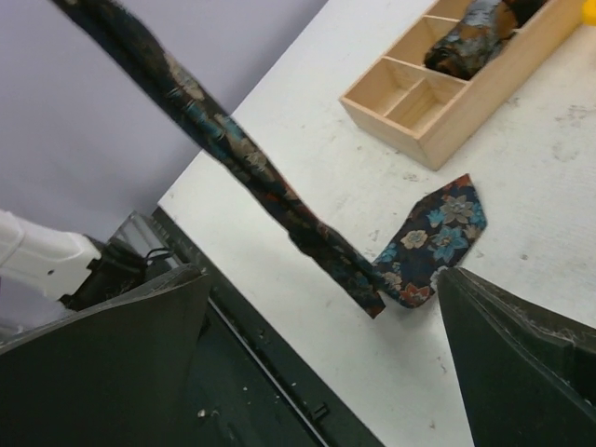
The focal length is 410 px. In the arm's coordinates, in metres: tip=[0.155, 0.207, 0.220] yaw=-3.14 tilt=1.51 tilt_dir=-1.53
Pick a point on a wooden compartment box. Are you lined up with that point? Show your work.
Wooden compartment box: at (421, 109)
Where the gripper would land if lowered straight down: (483, 395)
Gap right in the image ≈ 0.001 m
Gap up in the image ≈ 0.325 m
Image right, in the arm's axes = (cos(yaw), sin(yaw)) = (cos(-3.14), sin(-3.14)) = (-1.000, -0.002)
Image up, in the arm's axes = (-sin(yaw), cos(yaw)) = (0.002, -1.000)
Move = gap right * image right + gap up * image up = 0.001 * (-1.000, -0.002) + 0.325 * (0.002, -1.000) = (0.000, -0.325) m
Target = tip + move = (0.155, 0.207) + (0.000, -0.325) = (0.155, -0.118) m
Length of the move = sqrt(0.000^2 + (-0.325)^2) = 0.325 m
Lined up (within 0.02 m)? 0.325 >= 0.02, so no
